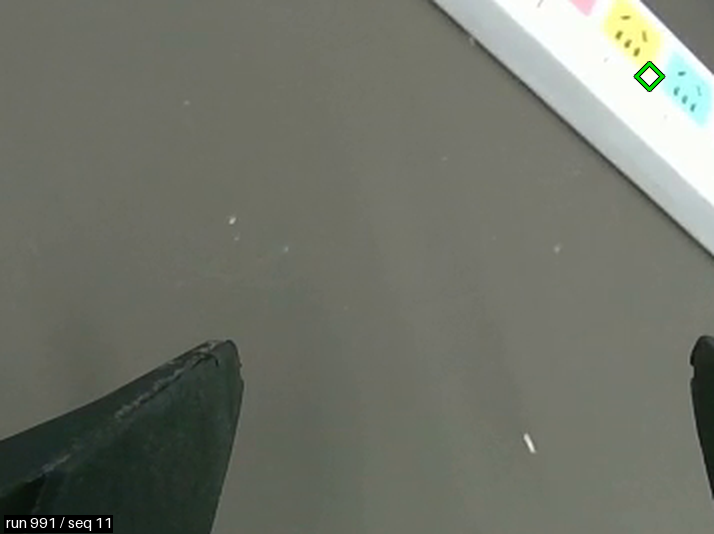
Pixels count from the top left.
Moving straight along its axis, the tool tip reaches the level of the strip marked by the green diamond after 0.234 meters.
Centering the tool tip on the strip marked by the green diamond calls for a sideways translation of 0.090 meters to the right.
